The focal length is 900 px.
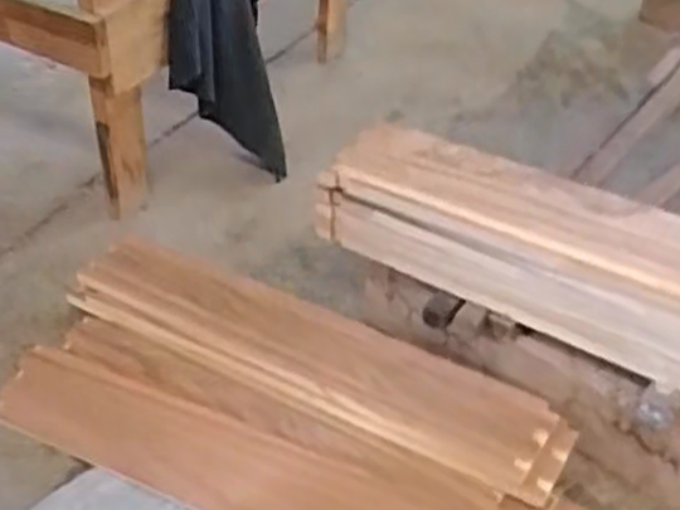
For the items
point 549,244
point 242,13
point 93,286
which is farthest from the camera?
point 242,13

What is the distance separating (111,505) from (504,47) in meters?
1.022

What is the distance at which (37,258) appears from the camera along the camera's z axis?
113.6 centimetres

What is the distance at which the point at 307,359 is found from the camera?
937mm

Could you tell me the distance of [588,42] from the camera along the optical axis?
1.673 metres

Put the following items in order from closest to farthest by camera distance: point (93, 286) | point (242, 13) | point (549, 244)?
point (549, 244) → point (93, 286) → point (242, 13)

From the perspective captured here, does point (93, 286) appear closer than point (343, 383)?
No

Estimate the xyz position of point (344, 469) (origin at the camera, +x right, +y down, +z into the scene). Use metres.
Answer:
(0.002, 0.207, 0.870)

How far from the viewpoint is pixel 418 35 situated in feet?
4.927

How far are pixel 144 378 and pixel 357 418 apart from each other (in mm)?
234

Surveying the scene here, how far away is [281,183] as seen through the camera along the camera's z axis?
131.1 cm

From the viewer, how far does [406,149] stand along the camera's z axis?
3.262 ft

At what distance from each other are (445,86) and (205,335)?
71.0 cm

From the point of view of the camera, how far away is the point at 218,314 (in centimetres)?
98.6

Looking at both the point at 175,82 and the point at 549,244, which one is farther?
the point at 175,82

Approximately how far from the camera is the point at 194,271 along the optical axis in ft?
3.359

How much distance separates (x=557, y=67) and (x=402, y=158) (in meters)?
0.692

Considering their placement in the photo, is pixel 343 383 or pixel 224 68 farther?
pixel 224 68

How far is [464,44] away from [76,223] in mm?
702

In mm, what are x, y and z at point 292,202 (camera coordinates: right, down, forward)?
(-71, -73, 1280)

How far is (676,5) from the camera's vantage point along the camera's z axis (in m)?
1.602

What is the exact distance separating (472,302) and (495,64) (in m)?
0.704

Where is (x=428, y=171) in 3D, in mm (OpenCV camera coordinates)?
(86, -84, 971)
